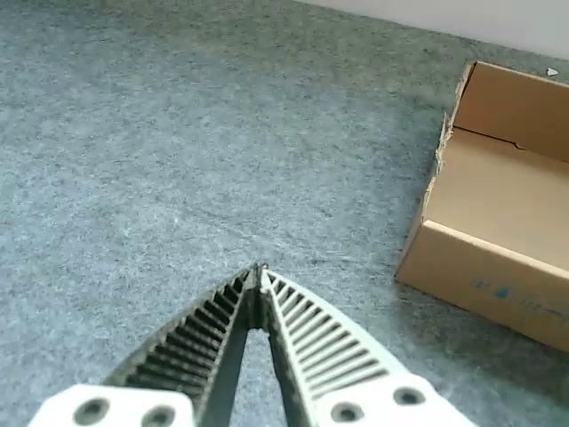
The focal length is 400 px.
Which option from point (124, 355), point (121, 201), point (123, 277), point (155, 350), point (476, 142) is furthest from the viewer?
point (476, 142)

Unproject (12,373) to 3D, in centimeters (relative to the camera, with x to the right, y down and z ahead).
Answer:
(-12.3, 7.2, 18.0)

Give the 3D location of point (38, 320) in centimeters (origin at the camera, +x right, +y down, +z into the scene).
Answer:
(-12.0, 5.2, 19.6)

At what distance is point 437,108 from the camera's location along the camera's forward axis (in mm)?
318

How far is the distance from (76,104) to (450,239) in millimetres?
281

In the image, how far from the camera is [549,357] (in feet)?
0.634

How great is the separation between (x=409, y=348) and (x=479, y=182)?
12.9cm

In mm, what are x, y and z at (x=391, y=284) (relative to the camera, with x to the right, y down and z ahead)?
(58, 38, 216)

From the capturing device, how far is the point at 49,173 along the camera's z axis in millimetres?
259

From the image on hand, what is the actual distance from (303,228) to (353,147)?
0.272 ft

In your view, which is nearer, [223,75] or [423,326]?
[423,326]

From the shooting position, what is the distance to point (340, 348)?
3.65 inches

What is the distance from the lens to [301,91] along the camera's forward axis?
0.327 m

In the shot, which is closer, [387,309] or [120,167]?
[387,309]

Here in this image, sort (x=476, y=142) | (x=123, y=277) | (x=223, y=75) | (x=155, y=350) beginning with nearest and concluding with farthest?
(x=155, y=350) → (x=123, y=277) → (x=476, y=142) → (x=223, y=75)

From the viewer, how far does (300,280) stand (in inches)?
8.46

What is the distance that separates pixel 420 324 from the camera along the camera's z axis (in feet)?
0.662

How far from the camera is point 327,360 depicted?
90 millimetres

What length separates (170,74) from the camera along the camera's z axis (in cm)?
33.6

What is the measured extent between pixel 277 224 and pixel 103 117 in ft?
0.529

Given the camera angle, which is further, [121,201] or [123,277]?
[121,201]

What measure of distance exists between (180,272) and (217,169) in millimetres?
80

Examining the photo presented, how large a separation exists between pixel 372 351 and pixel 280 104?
25.4 cm
